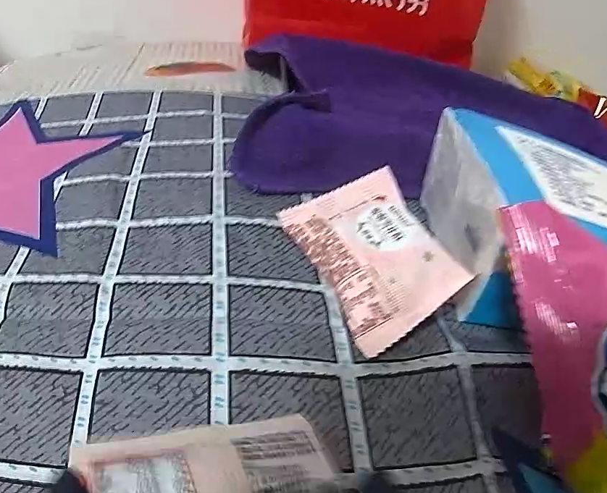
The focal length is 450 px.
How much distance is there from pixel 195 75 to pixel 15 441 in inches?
13.11

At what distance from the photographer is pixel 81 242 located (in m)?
0.173

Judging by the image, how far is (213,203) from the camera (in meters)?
0.204

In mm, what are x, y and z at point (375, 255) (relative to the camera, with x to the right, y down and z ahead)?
(27, 3, 166)

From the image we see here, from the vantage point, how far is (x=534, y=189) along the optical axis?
0.496 feet

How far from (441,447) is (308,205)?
113mm

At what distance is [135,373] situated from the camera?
12.8cm

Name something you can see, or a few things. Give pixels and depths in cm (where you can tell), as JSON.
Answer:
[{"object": "blue box", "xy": [571, 197], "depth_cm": 15.5}, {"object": "pink sachet", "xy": [375, 263], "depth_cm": 16.4}, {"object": "purple cloth", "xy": [375, 125]}]

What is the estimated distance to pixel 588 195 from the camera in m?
0.162

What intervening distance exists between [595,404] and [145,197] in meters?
0.197

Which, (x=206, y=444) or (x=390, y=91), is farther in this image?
(x=390, y=91)

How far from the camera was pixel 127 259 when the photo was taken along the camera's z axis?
0.169m

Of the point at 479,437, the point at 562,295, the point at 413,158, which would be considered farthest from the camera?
the point at 413,158

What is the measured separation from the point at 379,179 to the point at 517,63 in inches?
17.50

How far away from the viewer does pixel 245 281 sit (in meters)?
0.167

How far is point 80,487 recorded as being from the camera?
0.085m

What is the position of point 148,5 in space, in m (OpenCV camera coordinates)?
(-0.154, -0.286, 0.434)

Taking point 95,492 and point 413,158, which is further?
point 413,158
